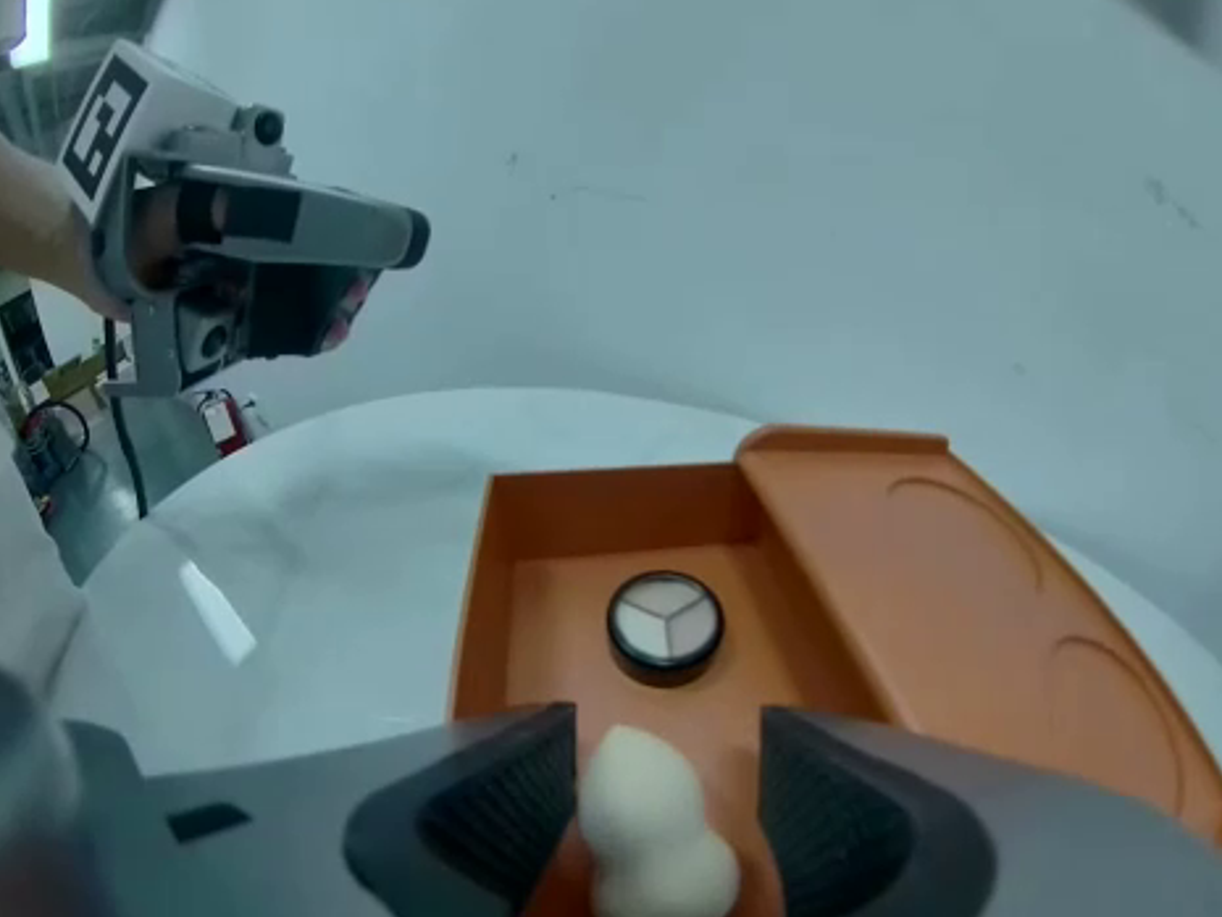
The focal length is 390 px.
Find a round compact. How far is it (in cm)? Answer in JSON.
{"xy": [666, 626], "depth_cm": 16.0}
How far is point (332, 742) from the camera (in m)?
0.12
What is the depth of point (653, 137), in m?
0.27
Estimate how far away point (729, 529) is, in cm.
21.5
